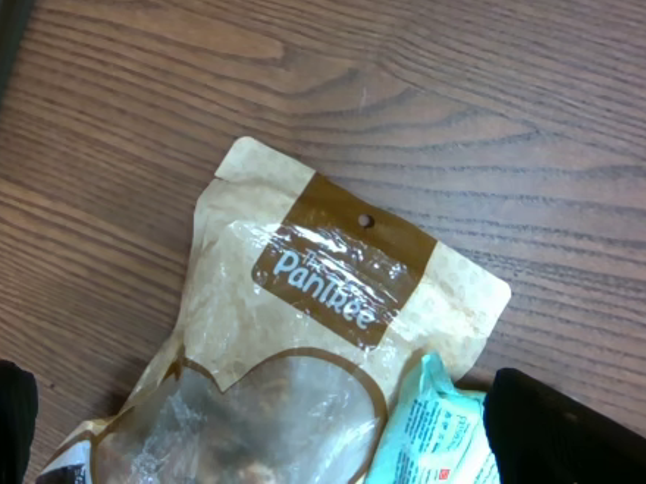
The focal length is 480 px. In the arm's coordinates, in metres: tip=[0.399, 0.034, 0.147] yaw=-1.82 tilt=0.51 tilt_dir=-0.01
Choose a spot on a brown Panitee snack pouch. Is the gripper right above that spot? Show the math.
Brown Panitee snack pouch: pixel (328, 294)
Spot straight below the gripper: (288, 304)
Error right in the image ≈ 0.018 m
Error up in the image ≈ 0.005 m
Image right, in the arm's axes = (cos(yaw), sin(yaw)) = (cos(-1.82), sin(-1.82)) = (-0.247, -0.969)
Image up, in the arm's axes = (-sin(yaw), cos(yaw)) = (0.969, -0.247)
Move = error right × image right + error up × image up = 0.018 × (-0.247, -0.969) + 0.005 × (0.969, -0.247) = (0.000, -0.019) m
Target = tip + move = (0.399, 0.034) + (0.000, -0.019) = (0.399, 0.015) m
Length of the move = √(0.000² + (-0.019)²) = 0.019 m
Lined up (within 0.02 m)? 0.019 < 0.02, so yes
